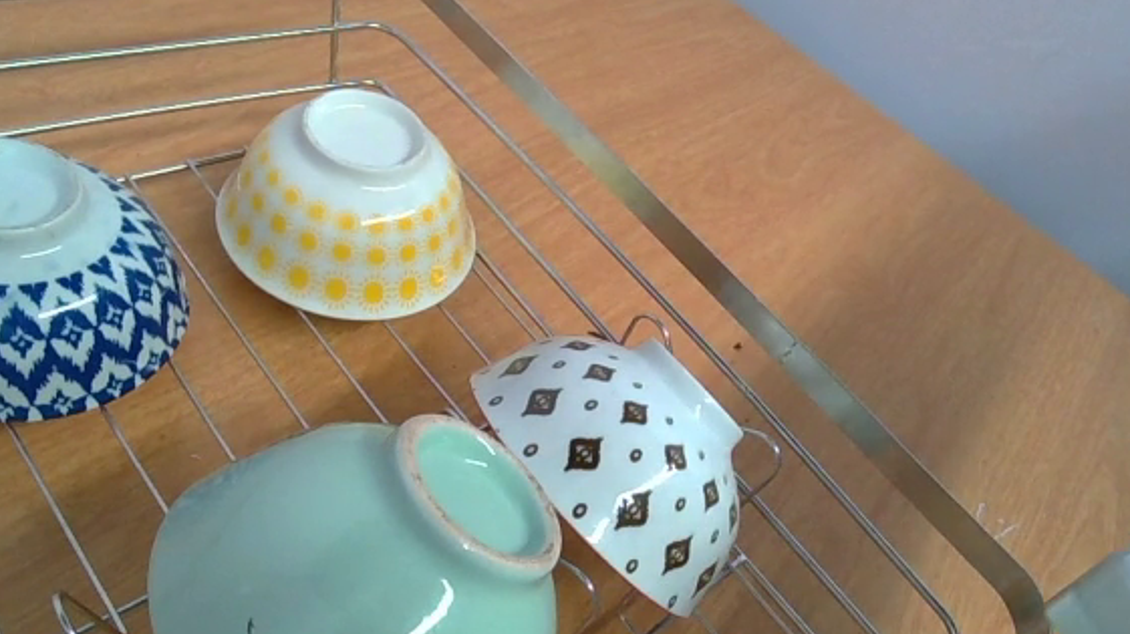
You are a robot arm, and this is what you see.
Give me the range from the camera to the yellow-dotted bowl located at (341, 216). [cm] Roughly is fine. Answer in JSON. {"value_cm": 33}
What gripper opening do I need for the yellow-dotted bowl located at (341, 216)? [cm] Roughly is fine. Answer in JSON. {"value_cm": 11}
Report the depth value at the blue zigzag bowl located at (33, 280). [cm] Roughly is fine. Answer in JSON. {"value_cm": 26}
